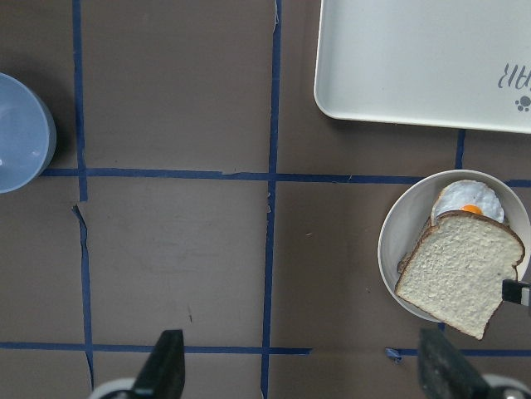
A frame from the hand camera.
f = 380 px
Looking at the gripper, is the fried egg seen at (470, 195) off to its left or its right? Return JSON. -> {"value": "right"}
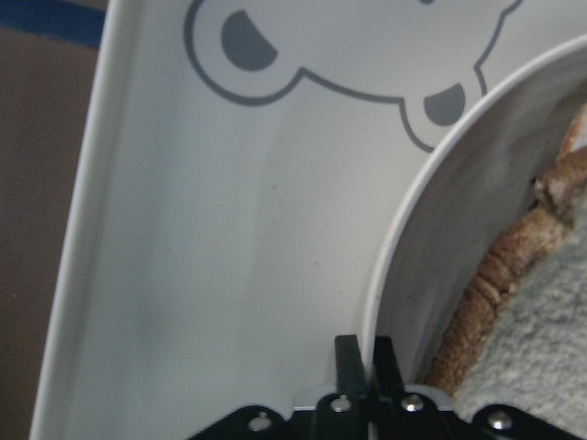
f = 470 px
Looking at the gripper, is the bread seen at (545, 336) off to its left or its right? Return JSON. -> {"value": "right"}
